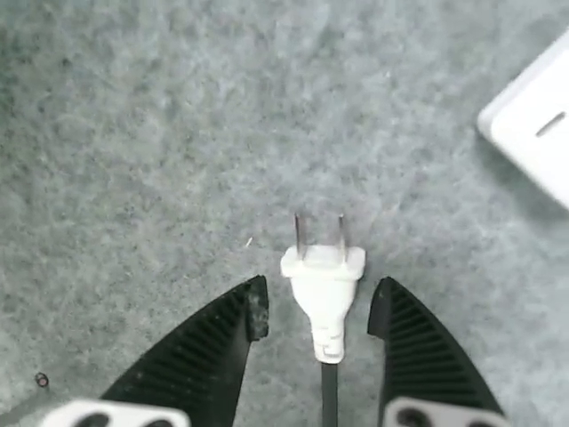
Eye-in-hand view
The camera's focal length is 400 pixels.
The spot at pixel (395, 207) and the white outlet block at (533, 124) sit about four centimetres from each other.
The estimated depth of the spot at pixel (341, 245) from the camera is twelve centimetres.
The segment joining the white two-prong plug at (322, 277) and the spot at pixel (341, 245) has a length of one centimetre.
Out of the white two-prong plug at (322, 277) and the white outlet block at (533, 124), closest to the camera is the white outlet block.
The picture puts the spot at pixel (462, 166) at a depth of eleven centimetres.
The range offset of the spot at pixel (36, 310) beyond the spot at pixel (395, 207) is four centimetres.
